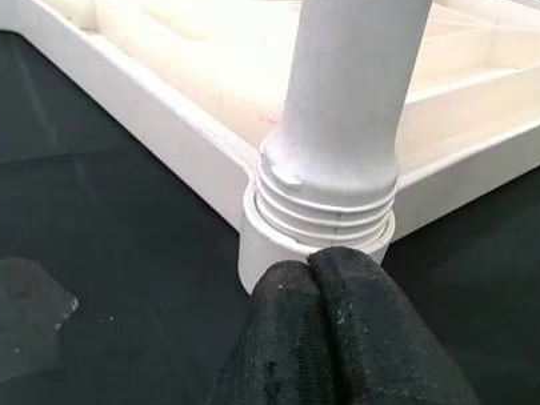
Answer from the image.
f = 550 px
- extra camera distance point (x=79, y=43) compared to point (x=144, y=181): 46 millimetres.
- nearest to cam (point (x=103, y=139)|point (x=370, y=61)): Point (x=370, y=61).
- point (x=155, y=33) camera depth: 312 millimetres.
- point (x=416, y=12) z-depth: 131 millimetres.
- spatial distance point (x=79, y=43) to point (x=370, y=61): 193 millimetres.
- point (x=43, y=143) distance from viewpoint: 253 millimetres.
